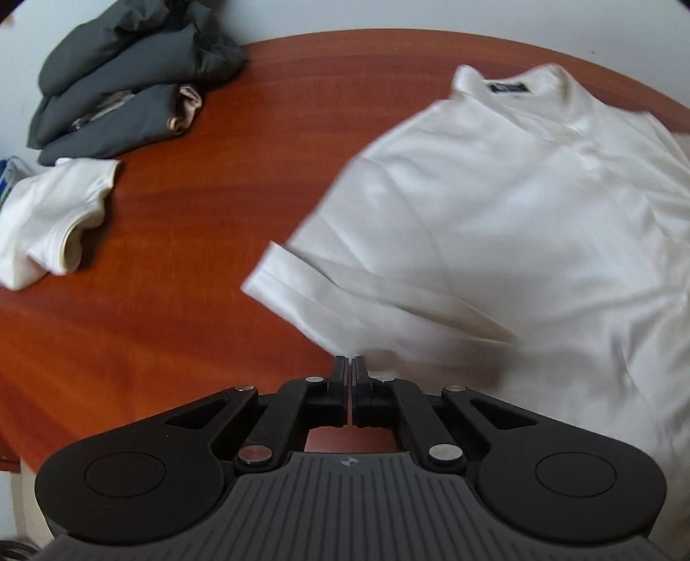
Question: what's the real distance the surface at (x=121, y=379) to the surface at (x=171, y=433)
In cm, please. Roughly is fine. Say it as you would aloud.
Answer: twenty-two centimetres

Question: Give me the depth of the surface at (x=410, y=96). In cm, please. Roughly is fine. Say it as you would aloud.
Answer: thirty-one centimetres

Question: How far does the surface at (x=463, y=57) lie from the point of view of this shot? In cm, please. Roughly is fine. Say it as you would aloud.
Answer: thirty-four centimetres

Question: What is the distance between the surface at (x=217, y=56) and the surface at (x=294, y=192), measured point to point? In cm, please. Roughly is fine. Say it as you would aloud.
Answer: twenty-six centimetres

